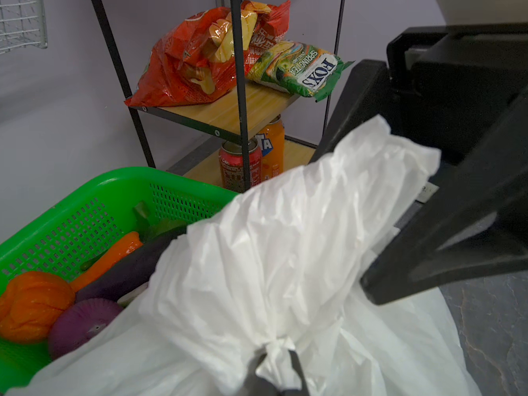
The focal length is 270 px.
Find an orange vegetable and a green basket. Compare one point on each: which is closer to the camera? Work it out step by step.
Orange vegetable: pixel (38, 297), depth ≈ 27.2 cm
Green basket: pixel (91, 218), depth ≈ 37.1 cm
Depths: 27.2 < 37.1
Answer: orange vegetable
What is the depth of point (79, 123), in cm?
43.0
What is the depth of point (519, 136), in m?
0.07
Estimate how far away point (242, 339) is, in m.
0.08
